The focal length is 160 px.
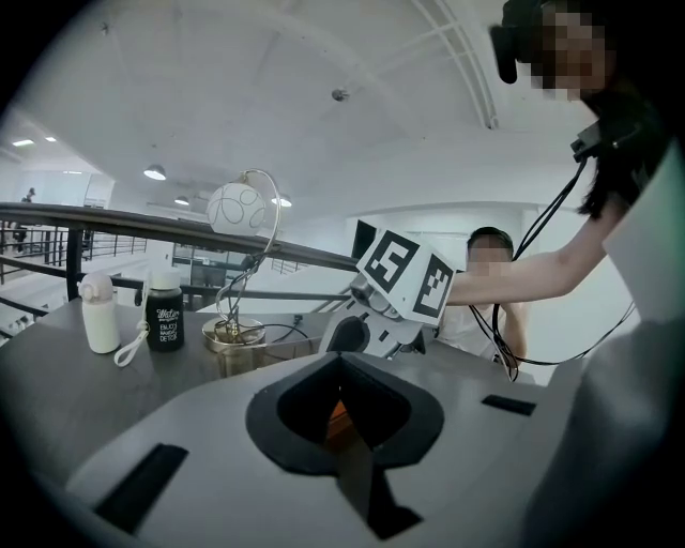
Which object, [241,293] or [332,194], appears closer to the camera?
[241,293]

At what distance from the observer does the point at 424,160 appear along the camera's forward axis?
2.296 m

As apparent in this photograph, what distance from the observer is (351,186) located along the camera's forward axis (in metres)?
3.473

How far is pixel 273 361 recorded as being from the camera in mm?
296

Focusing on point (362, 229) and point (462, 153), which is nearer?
point (462, 153)

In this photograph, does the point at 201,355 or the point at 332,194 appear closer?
the point at 201,355

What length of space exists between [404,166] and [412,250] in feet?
10.963

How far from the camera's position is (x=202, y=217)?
458.3cm

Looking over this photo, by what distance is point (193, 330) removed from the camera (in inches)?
11.92

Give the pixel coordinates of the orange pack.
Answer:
(337,413)

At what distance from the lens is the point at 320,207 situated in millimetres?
4240

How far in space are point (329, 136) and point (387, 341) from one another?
12.600 ft

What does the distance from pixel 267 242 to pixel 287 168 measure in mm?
4217

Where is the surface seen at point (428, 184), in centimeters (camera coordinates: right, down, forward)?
(146.7, -148.5, 229.0)

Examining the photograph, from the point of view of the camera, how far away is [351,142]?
2.829 meters

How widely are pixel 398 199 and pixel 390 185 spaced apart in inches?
14.51

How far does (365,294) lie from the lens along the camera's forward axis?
17.6 centimetres

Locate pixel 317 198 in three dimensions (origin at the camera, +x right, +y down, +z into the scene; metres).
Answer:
(-0.634, -2.124, 4.278)
